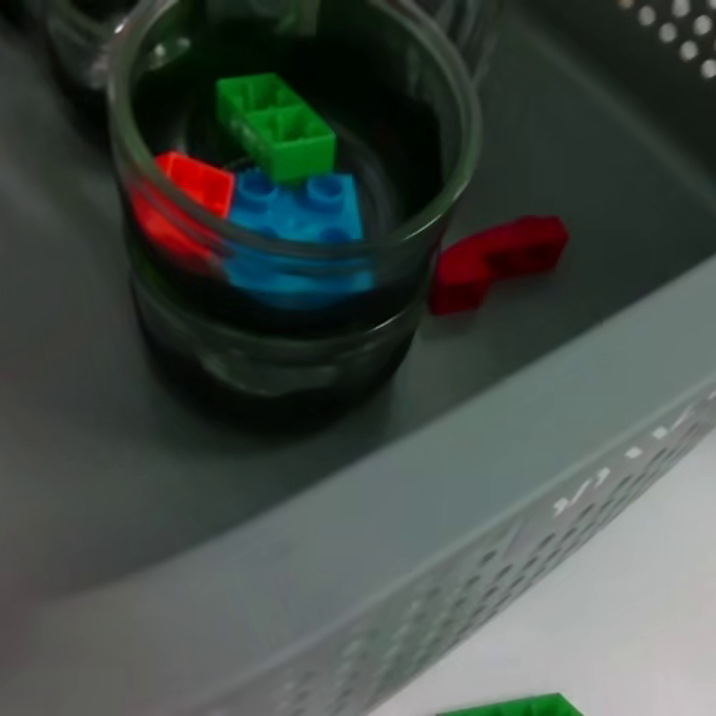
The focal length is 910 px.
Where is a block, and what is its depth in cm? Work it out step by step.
Position in the image: (267, 118)
Endpoints: (227, 79), (321, 173)
Span in the image = √((321 - 227)² + (173 - 79)²) = 133 px
Physical span ≈ 3.3 cm
Depth = focal length × physical span / span in the image = 910 × 3.3 / 133 = 22.6 cm
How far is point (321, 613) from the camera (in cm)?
7.0
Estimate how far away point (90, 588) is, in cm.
21.5
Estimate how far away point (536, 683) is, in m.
0.22
